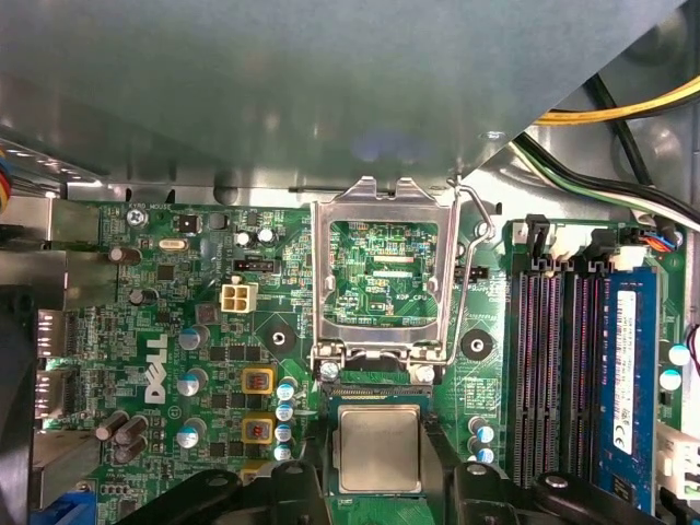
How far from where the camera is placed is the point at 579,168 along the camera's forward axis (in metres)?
0.175

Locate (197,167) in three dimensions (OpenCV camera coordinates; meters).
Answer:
(-0.050, -0.033, 0.141)

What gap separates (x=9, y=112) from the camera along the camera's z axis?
0.312 ft

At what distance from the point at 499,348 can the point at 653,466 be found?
0.058 meters

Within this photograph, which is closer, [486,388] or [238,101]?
[238,101]

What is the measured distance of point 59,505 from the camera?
155 mm

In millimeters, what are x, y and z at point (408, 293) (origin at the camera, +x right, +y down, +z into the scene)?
(22, 10, 166)

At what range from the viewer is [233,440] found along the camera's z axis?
0.539 ft

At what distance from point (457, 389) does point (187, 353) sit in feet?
0.343

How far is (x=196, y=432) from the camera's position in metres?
0.156

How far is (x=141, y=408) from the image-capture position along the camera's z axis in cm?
16.4

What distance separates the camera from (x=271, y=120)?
9.5 centimetres

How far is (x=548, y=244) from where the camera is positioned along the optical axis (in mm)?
158

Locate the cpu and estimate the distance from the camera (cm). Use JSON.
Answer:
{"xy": [380, 445], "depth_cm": 15.5}

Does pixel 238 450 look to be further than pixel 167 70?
Yes

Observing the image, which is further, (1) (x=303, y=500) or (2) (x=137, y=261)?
(2) (x=137, y=261)

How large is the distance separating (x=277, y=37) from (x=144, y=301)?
125mm

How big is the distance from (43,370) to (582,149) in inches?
9.00

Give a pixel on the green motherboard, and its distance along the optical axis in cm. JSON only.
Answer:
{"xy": [152, 317], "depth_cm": 16.5}
